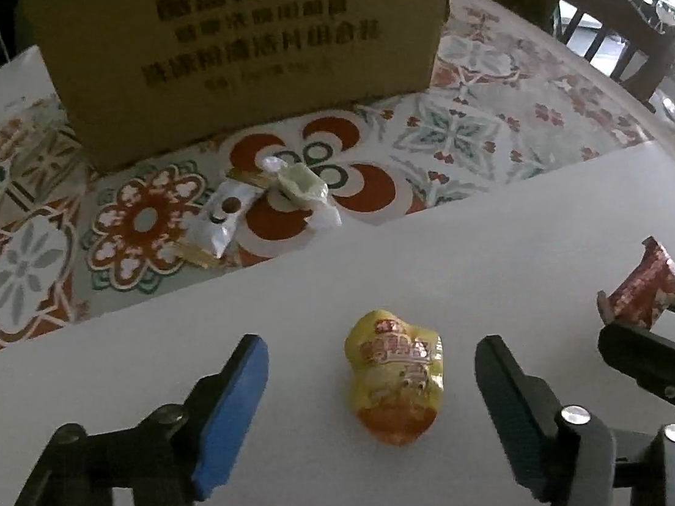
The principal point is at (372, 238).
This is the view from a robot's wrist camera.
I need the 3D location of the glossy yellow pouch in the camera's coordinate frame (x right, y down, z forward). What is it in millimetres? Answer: [9, 37, 116]
